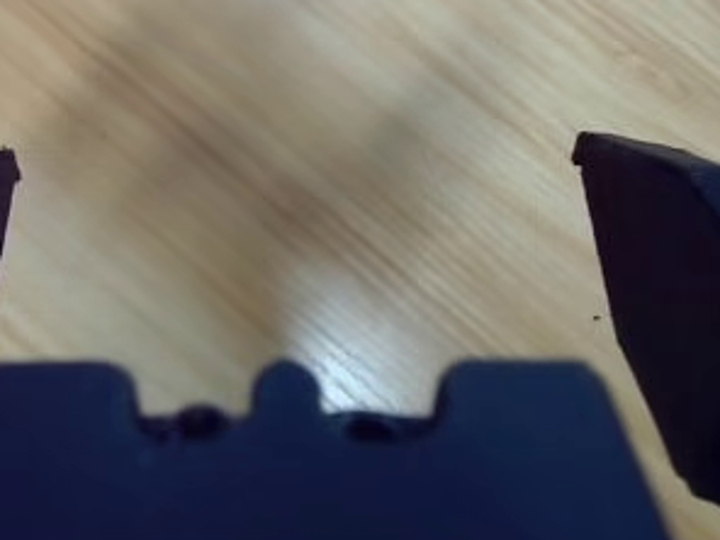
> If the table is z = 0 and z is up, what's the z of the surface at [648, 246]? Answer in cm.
about 11.6cm
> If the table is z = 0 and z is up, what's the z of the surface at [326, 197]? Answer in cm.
about 0.0cm
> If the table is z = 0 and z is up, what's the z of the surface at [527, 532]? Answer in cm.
about 16.7cm
